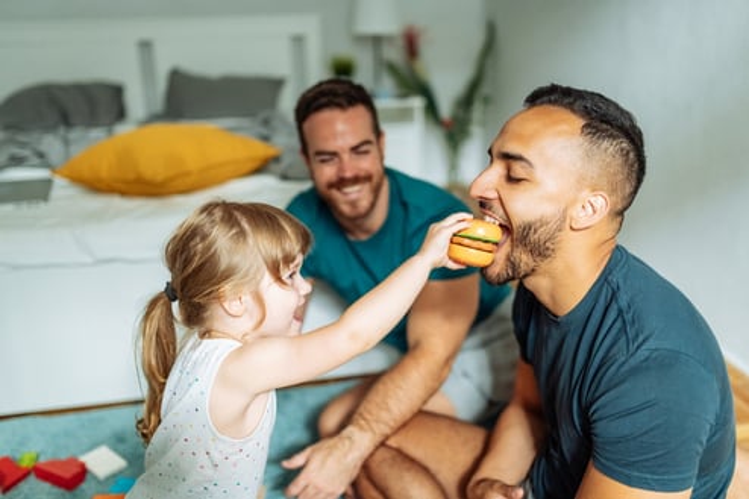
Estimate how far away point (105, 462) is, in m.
1.858
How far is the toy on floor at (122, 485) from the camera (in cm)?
169.7
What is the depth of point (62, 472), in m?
1.796
